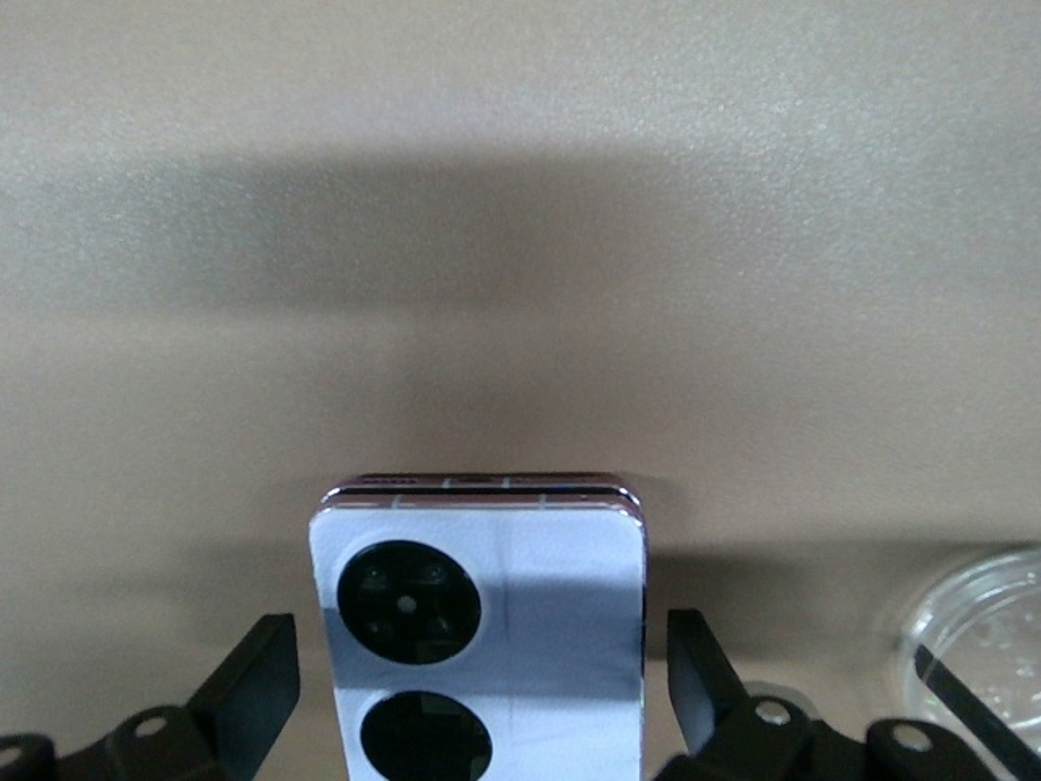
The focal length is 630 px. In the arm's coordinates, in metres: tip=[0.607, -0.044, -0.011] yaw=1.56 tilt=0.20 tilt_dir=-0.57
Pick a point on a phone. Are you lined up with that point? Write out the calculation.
Phone: pixel (482, 594)
Where the gripper would land: (483, 622)
Offset right in the image ≈ 0.005 m
Offset up in the image ≈ 0.024 m
Image right, in the arm's axes = (cos(yaw), sin(yaw)) = (cos(1.56), sin(1.56)) = (0.011, 1.000)
Image up, in the arm's axes = (-sin(yaw), cos(yaw)) = (-1.000, 0.011)
Move = offset right × image right + offset up × image up = 0.005 × (0.011, 1.000) + 0.024 × (-1.000, 0.011) = (-0.024, 0.005) m
Goal = tip + move = (0.607, -0.044) + (-0.024, 0.005) = (0.583, -0.039) m
Distance to move = √((-0.024)² + 0.005²) = 0.025 m
Lined up (within 0.02 m)? 0.025 ≥ 0.02, so no
